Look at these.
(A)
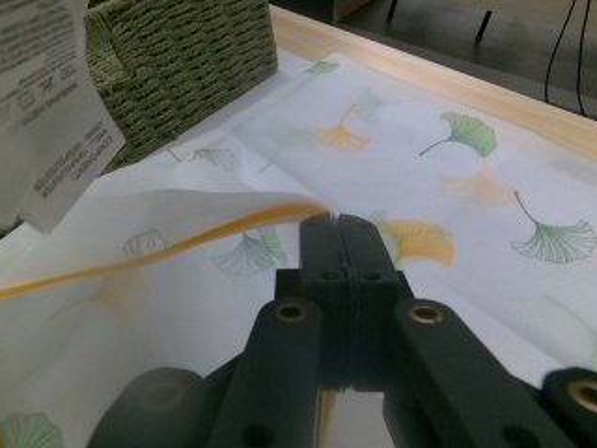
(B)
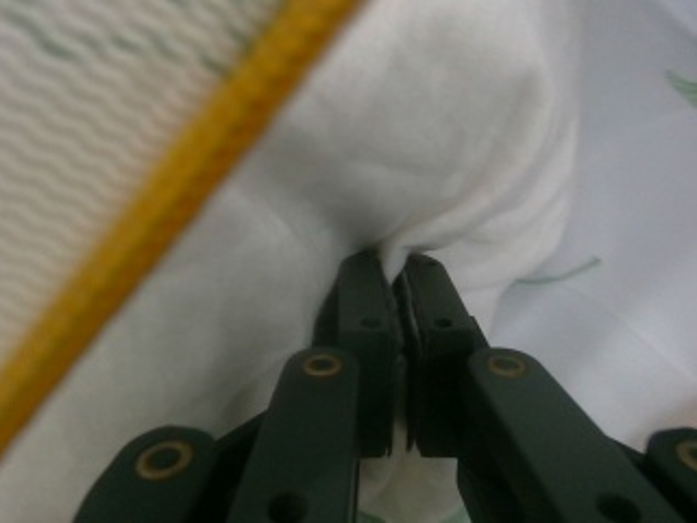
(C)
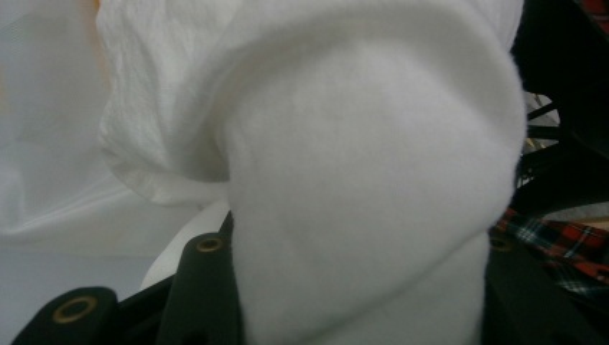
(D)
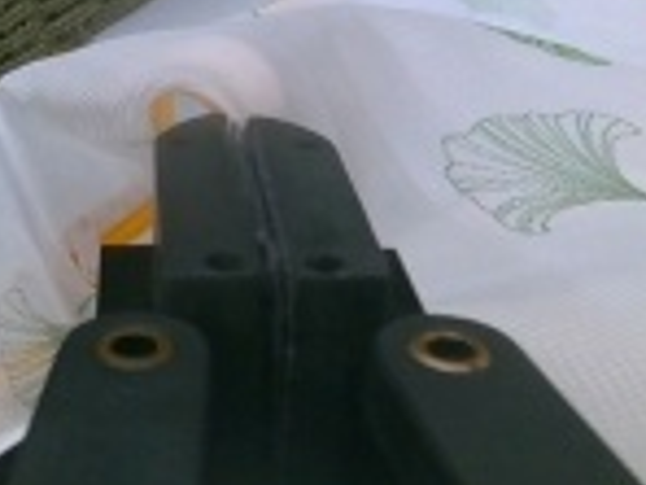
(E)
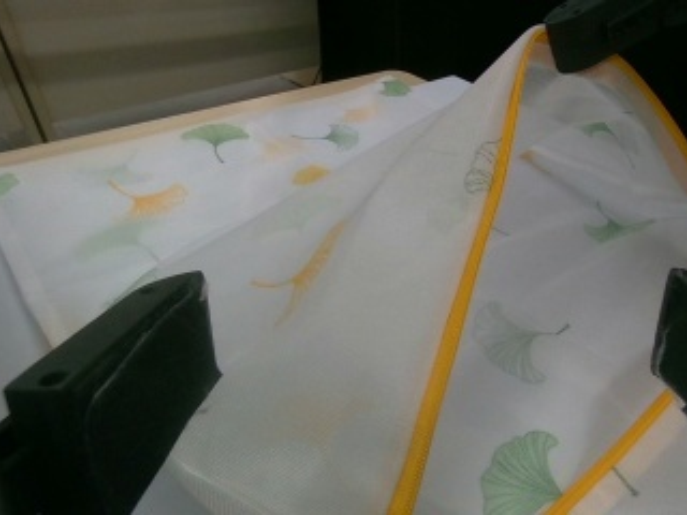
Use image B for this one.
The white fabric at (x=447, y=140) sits 10 centimeters from the camera.
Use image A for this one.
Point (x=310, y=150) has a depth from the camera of 34 centimeters.
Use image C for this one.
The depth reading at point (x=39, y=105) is 24 centimeters.
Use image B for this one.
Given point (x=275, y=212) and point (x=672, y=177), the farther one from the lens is point (x=672, y=177).
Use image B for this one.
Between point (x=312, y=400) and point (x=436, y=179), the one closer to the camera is point (x=312, y=400).
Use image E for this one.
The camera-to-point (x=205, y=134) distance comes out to 42 centimeters.
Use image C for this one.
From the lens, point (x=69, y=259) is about 21 centimeters away.
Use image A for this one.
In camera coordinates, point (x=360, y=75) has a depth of 40 centimeters.
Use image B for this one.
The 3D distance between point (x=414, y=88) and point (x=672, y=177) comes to 11 centimeters.
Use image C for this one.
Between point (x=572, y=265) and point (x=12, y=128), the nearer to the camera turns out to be point (x=12, y=128).
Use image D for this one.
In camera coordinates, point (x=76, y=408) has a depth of 6 centimeters.
